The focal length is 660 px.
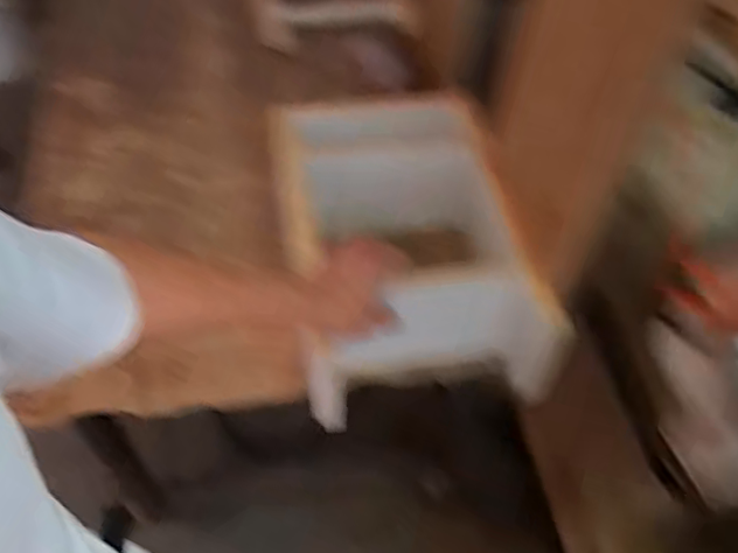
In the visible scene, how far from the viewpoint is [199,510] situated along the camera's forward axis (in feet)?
4.487

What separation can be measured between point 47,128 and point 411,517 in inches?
43.09

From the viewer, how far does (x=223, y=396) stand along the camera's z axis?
83.9 centimetres

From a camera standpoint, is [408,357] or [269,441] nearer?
[408,357]

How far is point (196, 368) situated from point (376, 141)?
41.0 centimetres

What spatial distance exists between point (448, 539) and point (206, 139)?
970 millimetres

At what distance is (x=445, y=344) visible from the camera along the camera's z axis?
0.839 meters

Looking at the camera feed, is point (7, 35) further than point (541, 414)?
Yes

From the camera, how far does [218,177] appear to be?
1.085 meters

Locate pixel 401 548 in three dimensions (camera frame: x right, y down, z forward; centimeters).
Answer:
(7.0, 59.1, 143.7)

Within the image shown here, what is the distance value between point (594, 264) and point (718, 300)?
50.7 cm

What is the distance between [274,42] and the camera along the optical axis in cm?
138.5

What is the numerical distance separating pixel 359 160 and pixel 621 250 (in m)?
0.438

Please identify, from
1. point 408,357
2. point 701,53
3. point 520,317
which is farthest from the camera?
point 701,53

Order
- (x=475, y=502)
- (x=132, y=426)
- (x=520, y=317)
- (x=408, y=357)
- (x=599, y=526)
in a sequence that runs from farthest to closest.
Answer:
1. (x=475, y=502)
2. (x=599, y=526)
3. (x=132, y=426)
4. (x=408, y=357)
5. (x=520, y=317)

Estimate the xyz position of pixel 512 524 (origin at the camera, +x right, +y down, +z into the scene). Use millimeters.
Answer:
(306, 531, 1421)

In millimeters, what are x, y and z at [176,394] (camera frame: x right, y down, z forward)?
(-244, 151, 843)

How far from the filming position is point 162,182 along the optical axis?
1131mm

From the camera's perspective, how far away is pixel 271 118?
1.068 meters

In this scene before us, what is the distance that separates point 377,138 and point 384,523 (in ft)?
2.925

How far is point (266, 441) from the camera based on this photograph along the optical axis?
5.006ft

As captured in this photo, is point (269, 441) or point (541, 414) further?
point (269, 441)

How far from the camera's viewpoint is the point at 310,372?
0.815 metres
